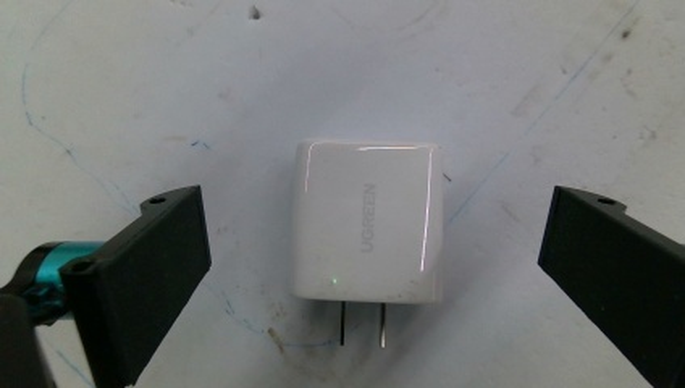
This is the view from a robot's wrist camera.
does the surface at (x=91, y=204) sit further than 5.3 centimeters away from the lens
Answer: Yep.
What's the distance from my viewpoint to the surface at (x=470, y=256)? Reply in plain English.
Answer: It's roughly 12.7 centimeters from the lens.
What's the camera's distance to the surface at (x=575, y=167)? Reply in plain English.
Answer: 13.1 centimeters from the camera.
Has the surface at (x=310, y=369) got more than 8.5 centimeters of space between it and the camera?
Answer: Yep.
What's the z-distance of the surface at (x=396, y=249) from the camera? Reply in plain English.
Answer: 10.5 centimeters.
distance the surface at (x=396, y=249) and the surface at (x=470, y=256)
Reply in plain English.
Answer: roughly 3.8 centimeters
